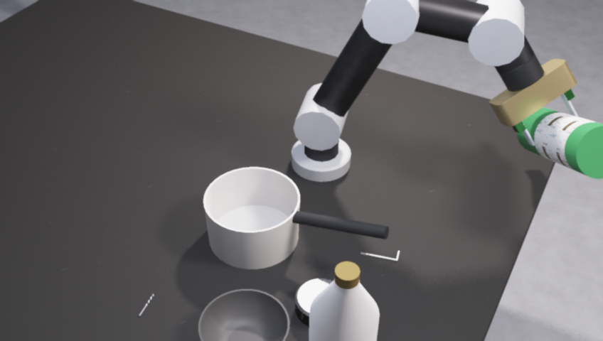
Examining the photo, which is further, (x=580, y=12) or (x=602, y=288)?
(x=580, y=12)

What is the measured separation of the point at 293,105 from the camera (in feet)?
5.450

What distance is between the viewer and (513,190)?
1444 mm

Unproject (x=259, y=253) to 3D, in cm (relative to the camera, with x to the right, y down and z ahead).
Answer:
(-7.3, 14.5, 125.2)

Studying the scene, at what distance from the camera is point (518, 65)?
4.098 feet

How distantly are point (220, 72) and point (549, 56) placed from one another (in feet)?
5.796

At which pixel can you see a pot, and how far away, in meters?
(261, 210), 1.386 meters

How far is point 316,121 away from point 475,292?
1.394ft

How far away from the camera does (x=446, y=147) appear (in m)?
1.547

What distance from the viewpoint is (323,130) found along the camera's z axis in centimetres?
138.0

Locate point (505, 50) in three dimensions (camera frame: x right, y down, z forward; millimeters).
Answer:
(347, -204, 1233)

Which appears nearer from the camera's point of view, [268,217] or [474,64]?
[268,217]

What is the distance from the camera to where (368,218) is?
4.521 ft

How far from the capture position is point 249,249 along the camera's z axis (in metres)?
1.243

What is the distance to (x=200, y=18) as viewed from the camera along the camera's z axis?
127.57 inches

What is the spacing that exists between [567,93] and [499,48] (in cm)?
16.8

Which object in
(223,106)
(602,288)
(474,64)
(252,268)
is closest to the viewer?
(252,268)

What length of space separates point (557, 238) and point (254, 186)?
1218 millimetres
